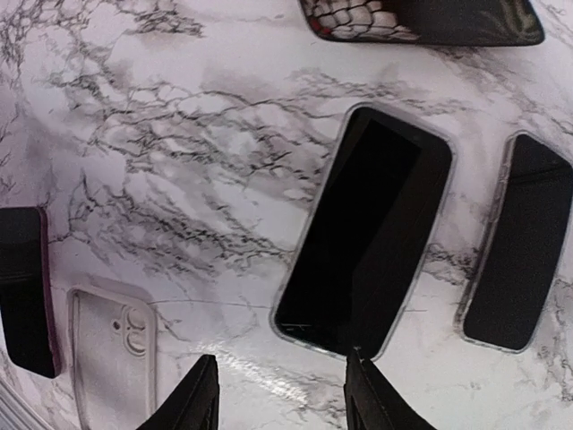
[INFO] the dark patterned plate at pixel 478,22 left-right relation to gripper: right
[INFO] Up/down (gripper camera) from the gripper's centerline to the dark patterned plate at pixel 478,22: up
[INFO] the phone at pixel 27,309 L/R of the gripper: left
[INFO] the dark patterned plate at pixel 478,22 camera distance (mm): 164
[INFO] the phone at pixel 27,309 depth estimate (mm): 189
